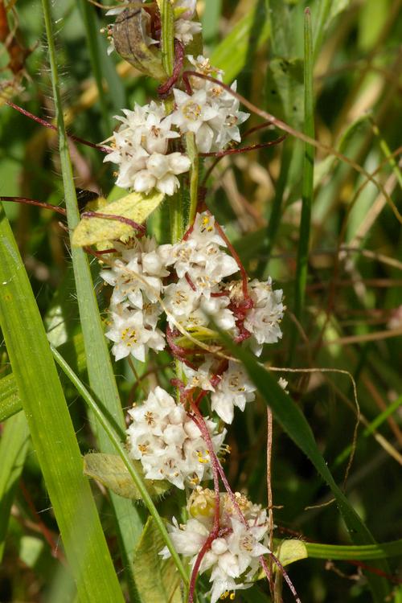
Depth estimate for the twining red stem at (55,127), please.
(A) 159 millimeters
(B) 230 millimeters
(A)
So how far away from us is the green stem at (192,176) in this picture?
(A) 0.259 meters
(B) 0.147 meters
(B)
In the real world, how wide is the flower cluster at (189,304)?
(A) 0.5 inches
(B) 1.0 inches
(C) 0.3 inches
(B)
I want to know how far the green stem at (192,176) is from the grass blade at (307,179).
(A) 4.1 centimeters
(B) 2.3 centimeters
(A)
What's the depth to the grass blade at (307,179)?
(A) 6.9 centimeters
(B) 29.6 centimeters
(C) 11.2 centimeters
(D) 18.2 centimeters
(D)
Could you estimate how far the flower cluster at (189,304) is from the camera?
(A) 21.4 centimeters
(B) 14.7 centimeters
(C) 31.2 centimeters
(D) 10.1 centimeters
(B)
